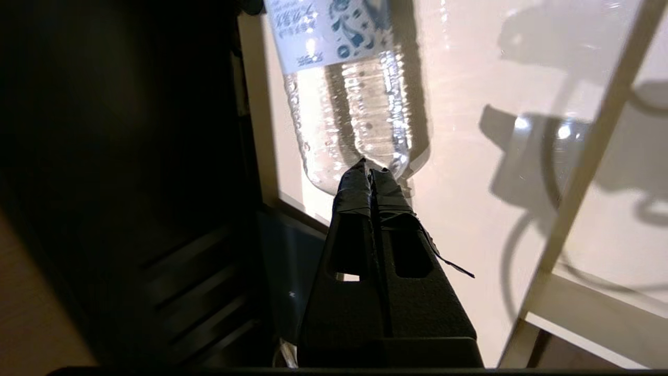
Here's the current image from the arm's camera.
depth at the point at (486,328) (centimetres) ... 27.7
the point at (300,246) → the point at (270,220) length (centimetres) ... 4.7
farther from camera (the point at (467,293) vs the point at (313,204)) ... point at (313,204)
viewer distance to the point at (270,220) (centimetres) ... 37.8
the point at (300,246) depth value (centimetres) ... 36.2
